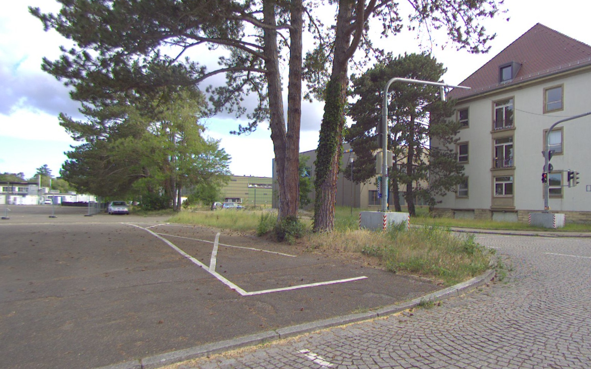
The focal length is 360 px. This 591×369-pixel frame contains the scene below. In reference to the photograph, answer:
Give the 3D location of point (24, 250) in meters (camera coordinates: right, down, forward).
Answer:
(-6.46, 1.51, 8.63)

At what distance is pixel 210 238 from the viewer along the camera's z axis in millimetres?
11497

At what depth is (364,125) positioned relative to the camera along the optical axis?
3843 centimetres

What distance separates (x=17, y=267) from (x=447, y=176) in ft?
105

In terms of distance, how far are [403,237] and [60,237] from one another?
10.4 m

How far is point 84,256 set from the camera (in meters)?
8.08

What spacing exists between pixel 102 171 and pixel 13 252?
38.2 meters

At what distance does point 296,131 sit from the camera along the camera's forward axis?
1247 cm

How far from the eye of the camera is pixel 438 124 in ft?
106

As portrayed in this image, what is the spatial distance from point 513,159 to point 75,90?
3492 cm

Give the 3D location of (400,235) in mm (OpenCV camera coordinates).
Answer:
(3342, 1545, 11351)

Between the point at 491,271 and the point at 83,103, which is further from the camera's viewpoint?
the point at 83,103

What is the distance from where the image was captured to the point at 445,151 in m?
36.4

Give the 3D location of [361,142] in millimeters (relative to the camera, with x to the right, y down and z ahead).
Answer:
(6555, -4031, 35839)

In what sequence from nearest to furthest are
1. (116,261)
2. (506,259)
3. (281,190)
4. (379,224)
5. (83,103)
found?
1. (116,261)
2. (506,259)
3. (281,190)
4. (379,224)
5. (83,103)

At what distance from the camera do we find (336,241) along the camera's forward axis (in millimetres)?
10172

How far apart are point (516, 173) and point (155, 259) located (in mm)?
33769

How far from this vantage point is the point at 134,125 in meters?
41.9

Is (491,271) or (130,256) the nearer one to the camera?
(491,271)

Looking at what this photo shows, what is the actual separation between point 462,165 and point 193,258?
3513cm

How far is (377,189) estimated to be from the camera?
578 inches

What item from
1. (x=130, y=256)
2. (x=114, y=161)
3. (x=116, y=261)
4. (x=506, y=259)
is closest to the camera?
(x=116, y=261)
